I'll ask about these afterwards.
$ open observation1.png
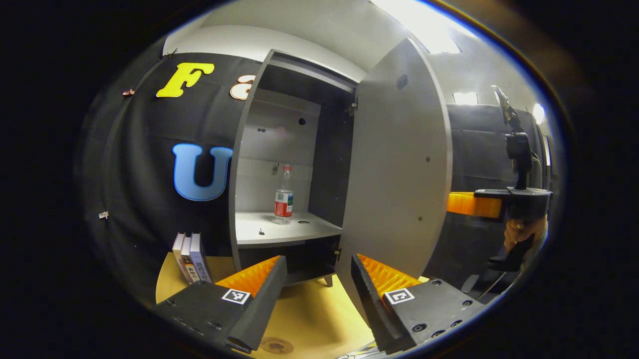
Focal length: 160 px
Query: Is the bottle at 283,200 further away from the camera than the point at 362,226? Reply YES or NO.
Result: YES
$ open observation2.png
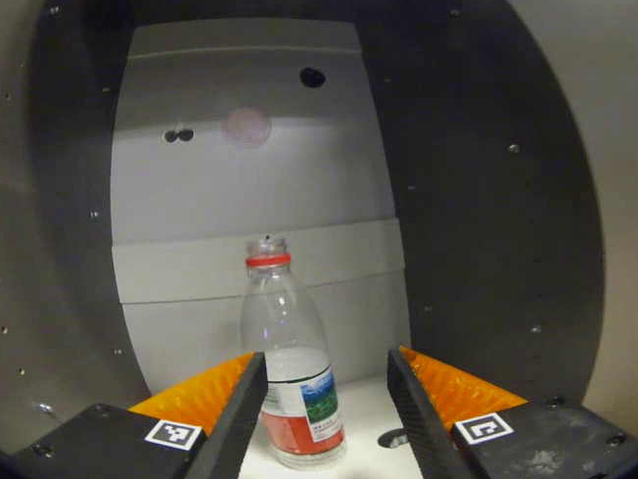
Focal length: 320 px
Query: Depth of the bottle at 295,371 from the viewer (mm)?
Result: 197 millimeters
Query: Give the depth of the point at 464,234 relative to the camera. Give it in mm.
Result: 282 millimeters
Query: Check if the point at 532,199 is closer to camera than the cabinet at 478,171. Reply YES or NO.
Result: YES
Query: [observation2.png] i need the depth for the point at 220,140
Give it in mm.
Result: 361 millimeters
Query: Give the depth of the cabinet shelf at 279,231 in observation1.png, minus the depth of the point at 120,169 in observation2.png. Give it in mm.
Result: 135 millimeters
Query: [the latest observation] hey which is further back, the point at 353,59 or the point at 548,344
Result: the point at 353,59
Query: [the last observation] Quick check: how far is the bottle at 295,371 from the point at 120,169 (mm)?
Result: 331 millimeters
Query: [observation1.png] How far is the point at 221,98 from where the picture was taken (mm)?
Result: 637 millimeters
